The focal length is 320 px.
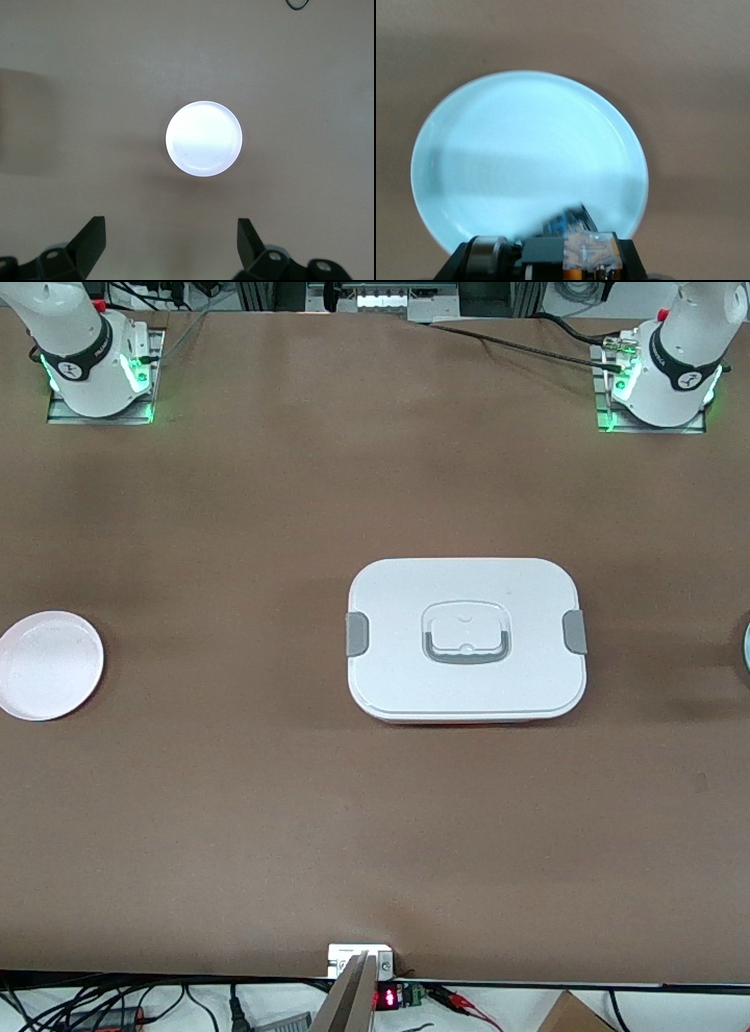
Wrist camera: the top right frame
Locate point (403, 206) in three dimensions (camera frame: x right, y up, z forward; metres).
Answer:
(-0.139, -0.058, 0.283)

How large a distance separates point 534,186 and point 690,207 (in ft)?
0.446

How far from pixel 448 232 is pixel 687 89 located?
228 mm

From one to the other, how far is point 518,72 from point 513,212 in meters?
0.122

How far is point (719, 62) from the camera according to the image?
0.238 metres

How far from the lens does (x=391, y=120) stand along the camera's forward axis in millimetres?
257

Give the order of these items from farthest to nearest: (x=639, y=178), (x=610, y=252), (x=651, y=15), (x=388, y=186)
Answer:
1. (x=388, y=186)
2. (x=639, y=178)
3. (x=651, y=15)
4. (x=610, y=252)

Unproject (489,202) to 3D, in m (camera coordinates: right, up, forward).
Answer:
(-0.063, -0.053, 0.276)

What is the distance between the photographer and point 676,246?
0.293m

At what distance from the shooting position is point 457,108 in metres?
0.243

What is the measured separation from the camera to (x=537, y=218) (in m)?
0.281

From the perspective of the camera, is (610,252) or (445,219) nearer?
(610,252)

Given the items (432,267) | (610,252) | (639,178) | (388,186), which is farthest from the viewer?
(432,267)

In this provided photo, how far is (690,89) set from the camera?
9.65 inches

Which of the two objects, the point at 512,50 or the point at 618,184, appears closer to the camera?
the point at 512,50

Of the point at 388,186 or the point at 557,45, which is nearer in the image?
the point at 557,45

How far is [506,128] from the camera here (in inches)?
10.03

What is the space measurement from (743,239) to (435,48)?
308 mm

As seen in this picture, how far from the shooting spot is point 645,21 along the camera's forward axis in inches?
9.01

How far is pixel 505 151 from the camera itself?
0.261m

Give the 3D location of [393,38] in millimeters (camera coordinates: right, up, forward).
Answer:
(-125, 75, 235)

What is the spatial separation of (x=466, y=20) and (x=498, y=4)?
26 mm

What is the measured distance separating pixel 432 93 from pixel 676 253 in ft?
0.831
